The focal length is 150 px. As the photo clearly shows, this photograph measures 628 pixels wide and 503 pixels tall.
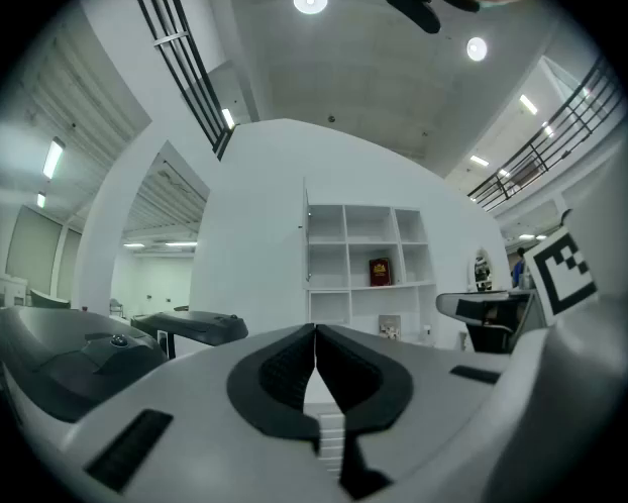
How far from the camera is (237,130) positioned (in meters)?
1.875

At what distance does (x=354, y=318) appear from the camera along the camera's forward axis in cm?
116.7

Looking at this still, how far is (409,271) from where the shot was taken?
125.2 centimetres

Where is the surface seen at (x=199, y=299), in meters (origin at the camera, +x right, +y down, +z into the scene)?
(-1.083, 0.458, 1.213)

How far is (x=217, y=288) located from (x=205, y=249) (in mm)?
422

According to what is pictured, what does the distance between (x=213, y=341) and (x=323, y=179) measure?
1.654 meters

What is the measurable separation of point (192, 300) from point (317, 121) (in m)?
5.188

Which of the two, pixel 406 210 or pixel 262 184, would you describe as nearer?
pixel 406 210

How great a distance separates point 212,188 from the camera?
5.090 feet

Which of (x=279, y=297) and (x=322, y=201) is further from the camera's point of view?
(x=322, y=201)

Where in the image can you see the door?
[306,248]

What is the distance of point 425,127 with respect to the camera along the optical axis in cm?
334.1

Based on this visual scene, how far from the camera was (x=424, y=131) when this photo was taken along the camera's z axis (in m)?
3.480

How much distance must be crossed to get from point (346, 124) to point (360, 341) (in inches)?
214.34

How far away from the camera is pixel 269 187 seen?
152.5cm

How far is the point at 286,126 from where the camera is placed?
1857 millimetres

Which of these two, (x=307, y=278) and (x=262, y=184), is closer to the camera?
(x=307, y=278)

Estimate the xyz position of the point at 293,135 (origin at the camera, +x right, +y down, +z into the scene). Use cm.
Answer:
(-28.5, -159.2, 178.4)
